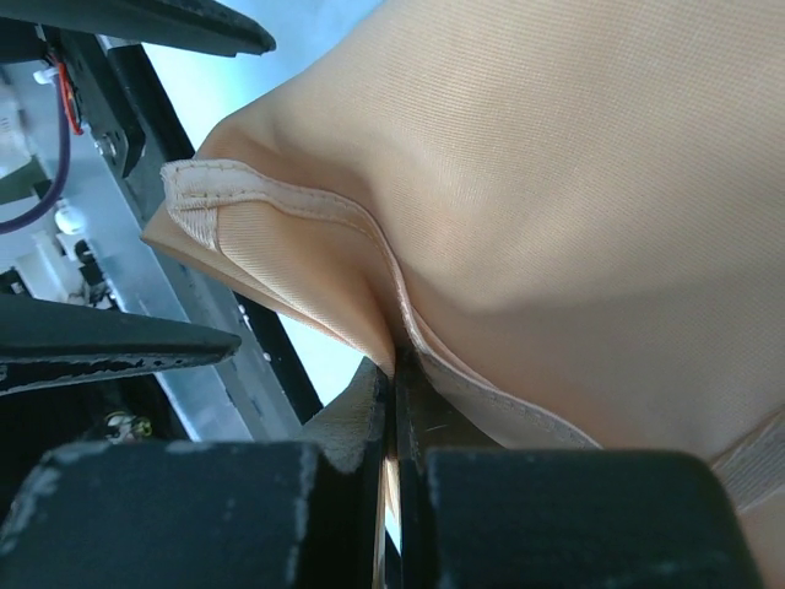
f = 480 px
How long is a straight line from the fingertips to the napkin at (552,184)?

Estimated at 0.080 m.

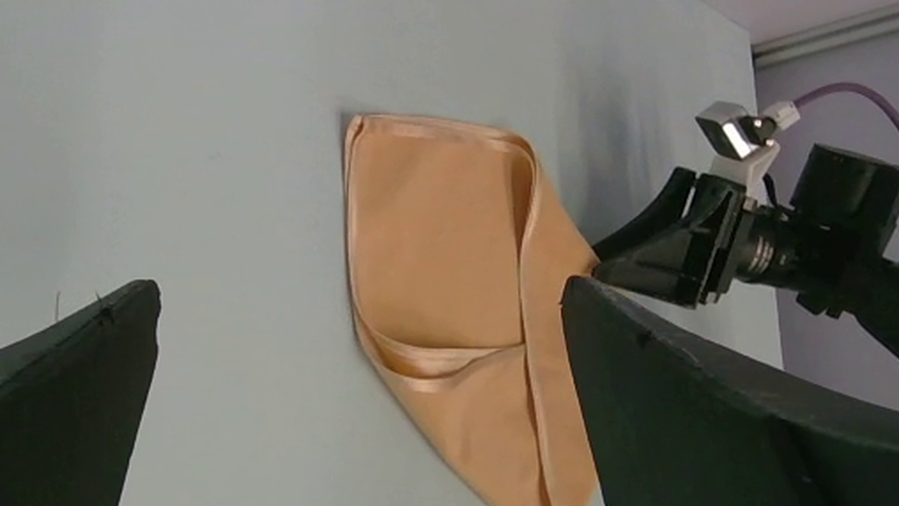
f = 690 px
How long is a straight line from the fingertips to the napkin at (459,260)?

Estimated at 0.319 m.

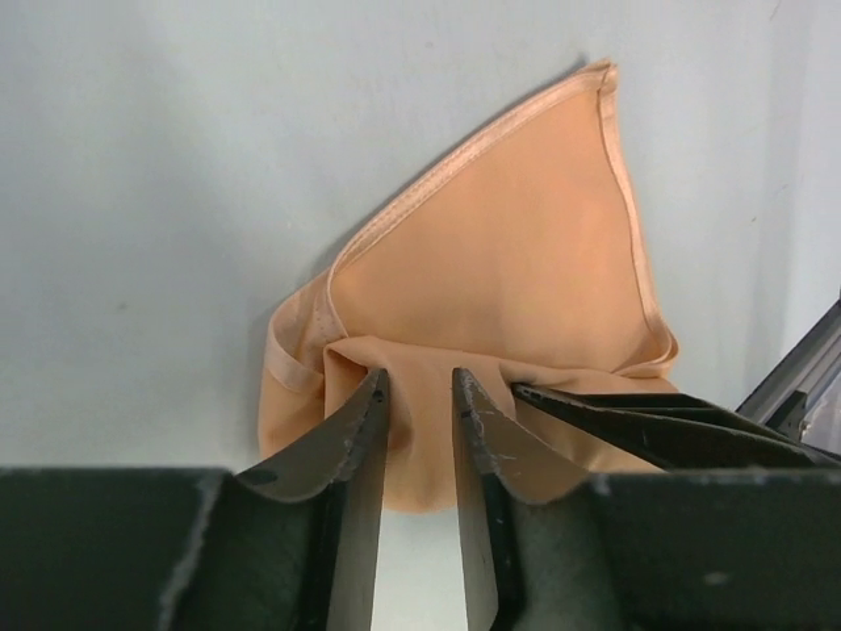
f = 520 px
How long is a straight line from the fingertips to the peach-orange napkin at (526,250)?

Estimated at 0.092 m.

